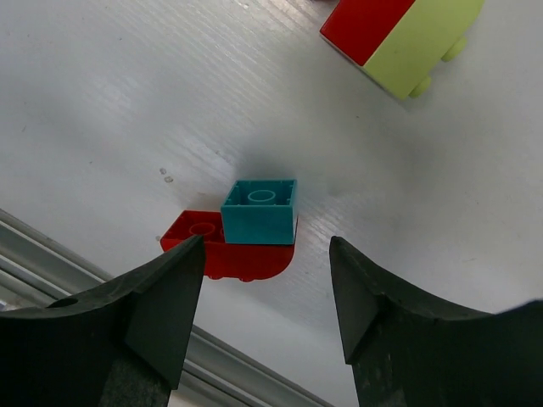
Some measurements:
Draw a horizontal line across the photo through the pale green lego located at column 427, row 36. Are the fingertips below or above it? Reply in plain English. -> The fingertips appear below the pale green lego located at column 427, row 36 in the photo.
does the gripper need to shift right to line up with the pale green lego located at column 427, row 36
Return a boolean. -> True
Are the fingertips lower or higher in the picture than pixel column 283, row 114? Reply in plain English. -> The fingertips are lower in the picture.
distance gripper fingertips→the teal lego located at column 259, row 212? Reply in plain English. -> roughly 0.016 metres
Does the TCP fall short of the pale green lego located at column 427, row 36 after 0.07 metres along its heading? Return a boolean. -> False
